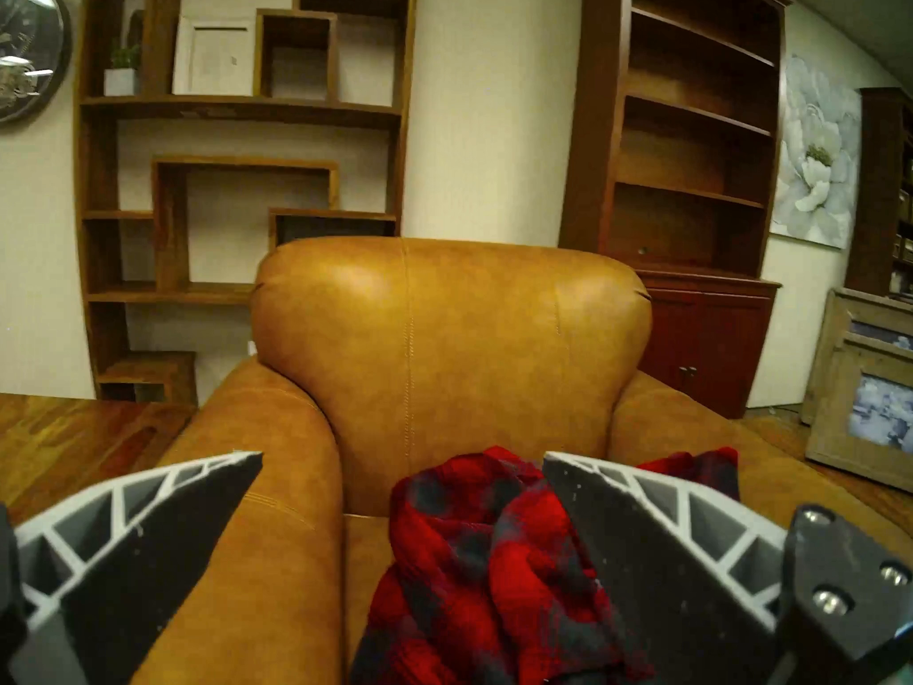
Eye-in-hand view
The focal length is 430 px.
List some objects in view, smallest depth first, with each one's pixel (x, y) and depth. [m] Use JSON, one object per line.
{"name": "potted green plant", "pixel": [121, 78], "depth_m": 1.243}
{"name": "white picture frame", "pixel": [213, 57], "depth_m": 1.435}
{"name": "dark wooden cabinet", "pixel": [705, 343], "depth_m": 1.662}

